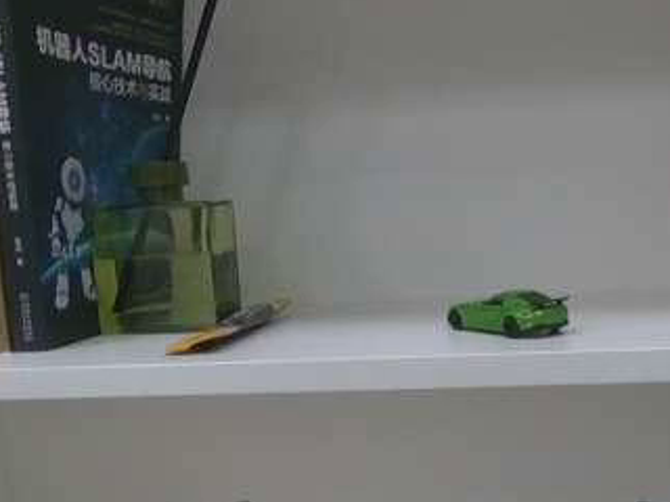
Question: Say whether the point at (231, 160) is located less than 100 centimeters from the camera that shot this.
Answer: yes

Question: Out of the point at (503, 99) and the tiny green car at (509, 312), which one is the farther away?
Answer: the point at (503, 99)

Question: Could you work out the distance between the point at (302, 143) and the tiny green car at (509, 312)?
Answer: 27.8 centimeters

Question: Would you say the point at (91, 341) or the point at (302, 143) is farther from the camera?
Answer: the point at (302, 143)

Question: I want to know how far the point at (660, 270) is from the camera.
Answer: 62.8 centimeters

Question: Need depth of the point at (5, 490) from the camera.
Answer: 73.9 centimeters

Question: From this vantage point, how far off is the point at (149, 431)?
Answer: 72.2 centimeters

